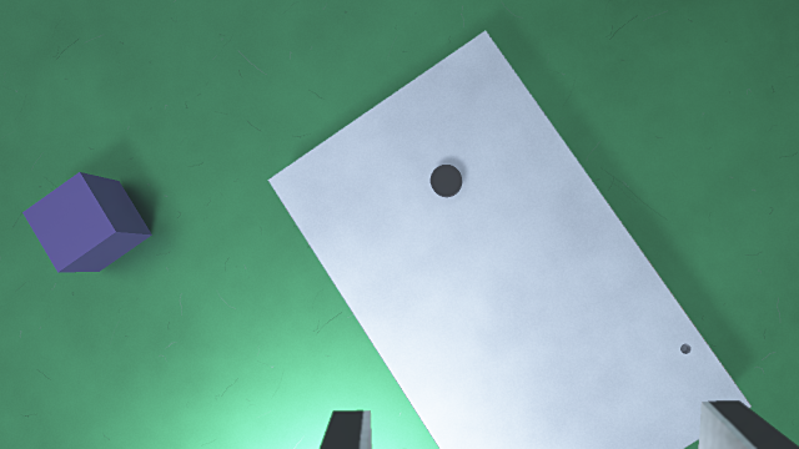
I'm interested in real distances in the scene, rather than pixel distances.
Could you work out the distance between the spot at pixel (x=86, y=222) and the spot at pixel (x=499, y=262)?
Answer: 0.20 m.
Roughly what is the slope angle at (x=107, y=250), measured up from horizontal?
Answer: 90°.
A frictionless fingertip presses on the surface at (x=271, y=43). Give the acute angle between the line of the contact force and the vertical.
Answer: 0°.
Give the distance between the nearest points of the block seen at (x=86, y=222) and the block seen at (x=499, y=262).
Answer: 0.08 m.
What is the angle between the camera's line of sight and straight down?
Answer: 8°.
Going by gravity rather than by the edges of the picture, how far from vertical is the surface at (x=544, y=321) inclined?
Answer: 90°.
